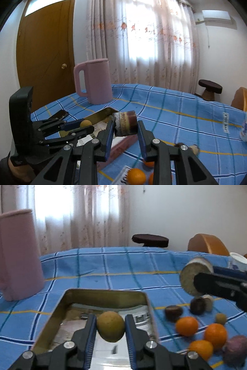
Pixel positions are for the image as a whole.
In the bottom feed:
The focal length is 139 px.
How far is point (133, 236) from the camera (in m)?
2.07
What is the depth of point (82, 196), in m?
1.16
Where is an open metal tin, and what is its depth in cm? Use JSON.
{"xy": [60, 310], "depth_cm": 22.0}
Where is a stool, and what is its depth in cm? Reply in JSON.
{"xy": [149, 240], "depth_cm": 195.8}
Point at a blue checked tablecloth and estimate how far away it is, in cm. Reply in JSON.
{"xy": [114, 264], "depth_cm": 41.5}
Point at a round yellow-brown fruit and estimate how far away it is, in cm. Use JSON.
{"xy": [110, 326], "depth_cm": 10.7}
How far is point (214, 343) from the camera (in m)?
0.15
